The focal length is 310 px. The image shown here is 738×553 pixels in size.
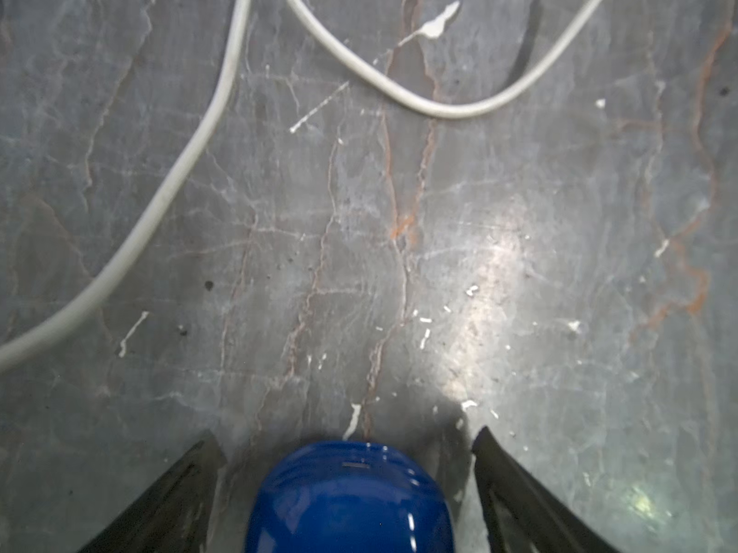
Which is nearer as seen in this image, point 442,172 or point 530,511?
point 530,511

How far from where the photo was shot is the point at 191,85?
9.3 centimetres

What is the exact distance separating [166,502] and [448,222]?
102mm

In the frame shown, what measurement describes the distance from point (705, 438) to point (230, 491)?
0.518 ft

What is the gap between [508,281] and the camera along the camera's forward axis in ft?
0.35

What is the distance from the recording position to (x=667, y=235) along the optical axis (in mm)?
112

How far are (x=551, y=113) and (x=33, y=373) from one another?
7.16 inches

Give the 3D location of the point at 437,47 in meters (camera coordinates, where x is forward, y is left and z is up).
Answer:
(0.103, -0.022, 0.070)

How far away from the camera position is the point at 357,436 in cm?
9.9

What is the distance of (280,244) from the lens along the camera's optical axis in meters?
0.10

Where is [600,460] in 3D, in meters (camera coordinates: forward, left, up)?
(0.109, -0.076, -0.057)

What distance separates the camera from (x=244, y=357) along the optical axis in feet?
0.31

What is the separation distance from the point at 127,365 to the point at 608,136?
0.17 meters

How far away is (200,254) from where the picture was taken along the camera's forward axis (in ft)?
0.31

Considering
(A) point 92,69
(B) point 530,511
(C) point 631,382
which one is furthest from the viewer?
(C) point 631,382

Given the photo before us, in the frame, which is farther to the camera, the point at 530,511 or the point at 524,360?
the point at 524,360

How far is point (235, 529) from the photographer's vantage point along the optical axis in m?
0.09

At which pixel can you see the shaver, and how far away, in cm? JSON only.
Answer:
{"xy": [348, 498], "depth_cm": 7.7}
